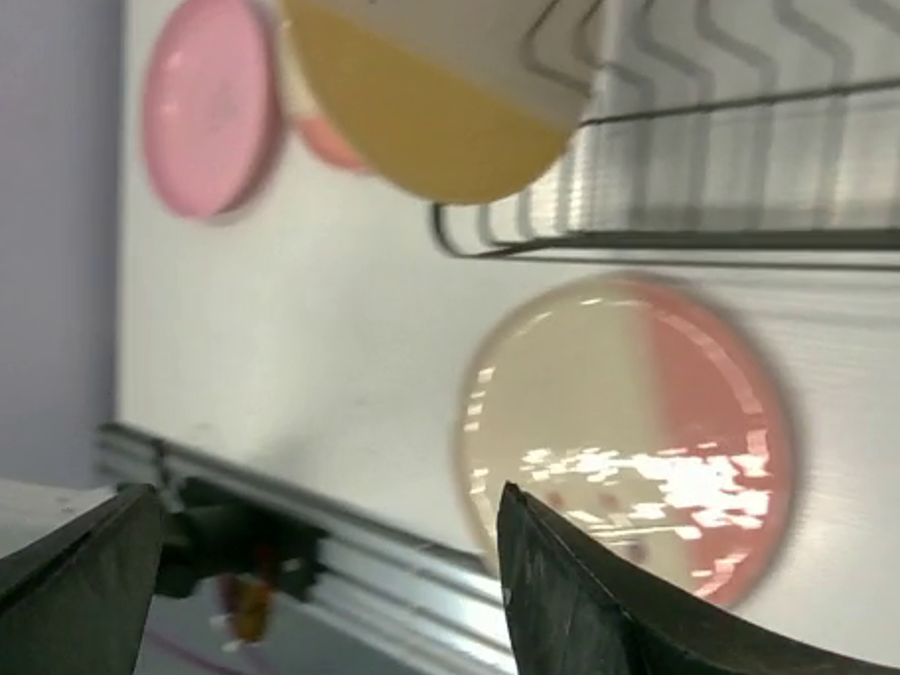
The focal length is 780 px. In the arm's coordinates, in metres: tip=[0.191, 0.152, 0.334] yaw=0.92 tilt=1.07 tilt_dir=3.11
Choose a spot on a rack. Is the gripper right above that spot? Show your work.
Rack: pixel (778, 117)
Spot straight below the gripper: (844, 412)
Error right in the picture ~ -0.032 m
Error up in the picture ~ 0.144 m
Picture right, in the arm's axes = (cos(yaw), sin(yaw)) = (cos(0.92), sin(0.92)) = (0.606, 0.796)
Picture up, in the arm's axes = (-sin(yaw), cos(yaw)) = (-0.796, 0.606)
Move = error right * picture right + error up * picture up = -0.032 * (0.606, 0.796) + 0.144 * (-0.796, 0.606) = (-0.134, 0.062) m
Target = tip + move = (0.191, 0.152) + (-0.134, 0.062) = (0.057, 0.214) m
Length of the move = sqrt((-0.134)**2 + 0.062**2) = 0.148 m
Lined up (within 0.02 m)? 0.148 >= 0.02, so no
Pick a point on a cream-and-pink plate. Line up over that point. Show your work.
Cream-and-pink plate: pixel (616, 399)
Spot straight below the gripper: (844, 412)
Error right in the picture ~ -0.115 m
Error up in the picture ~ 0.002 m
Picture right, in the arm's axes = (cos(yaw), sin(yaw)) = (cos(0.92), sin(0.92)) = (0.606, 0.796)
Picture up, in the arm's axes = (-sin(yaw), cos(yaw)) = (-0.796, 0.606)
Move = error right * picture right + error up * picture up = -0.115 * (0.606, 0.796) + 0.002 * (-0.796, 0.606) = (-0.071, -0.090) m
Target = tip + move = (0.191, 0.152) + (-0.071, -0.090) = (0.120, 0.062) m
Length of the move = sqrt((-0.071)**2 + (-0.090)**2) = 0.115 m
Lined up before moving (within 0.02 m)? 0.115 >= 0.02, so no
